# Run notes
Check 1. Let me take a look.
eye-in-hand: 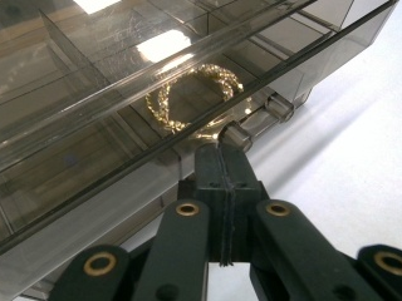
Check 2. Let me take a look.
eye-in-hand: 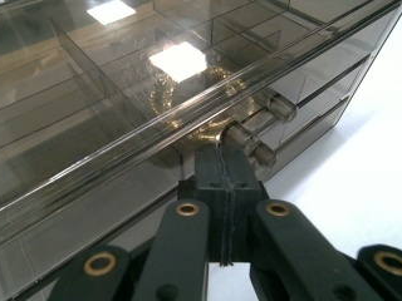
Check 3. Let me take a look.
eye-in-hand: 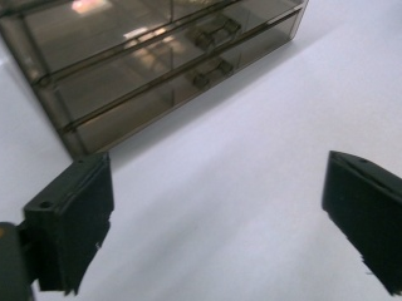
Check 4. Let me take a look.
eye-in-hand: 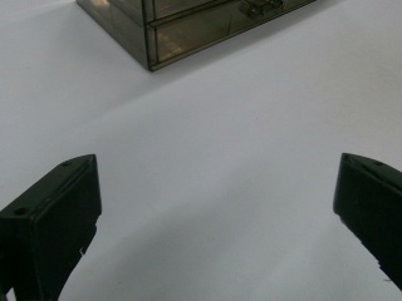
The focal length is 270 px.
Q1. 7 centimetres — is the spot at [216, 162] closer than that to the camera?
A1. No

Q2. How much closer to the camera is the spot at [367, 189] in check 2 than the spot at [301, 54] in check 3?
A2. 7.0 centimetres

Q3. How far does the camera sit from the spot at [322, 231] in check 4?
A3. 14.3 centimetres

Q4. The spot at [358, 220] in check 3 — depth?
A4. 8.1 centimetres

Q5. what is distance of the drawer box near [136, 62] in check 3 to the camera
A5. 15.1 centimetres

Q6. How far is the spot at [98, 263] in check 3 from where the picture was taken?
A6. 14.6 centimetres

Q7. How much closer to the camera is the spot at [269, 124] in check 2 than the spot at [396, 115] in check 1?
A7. 10.4 centimetres

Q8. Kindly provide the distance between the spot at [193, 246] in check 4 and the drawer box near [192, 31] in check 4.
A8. 15.4 centimetres

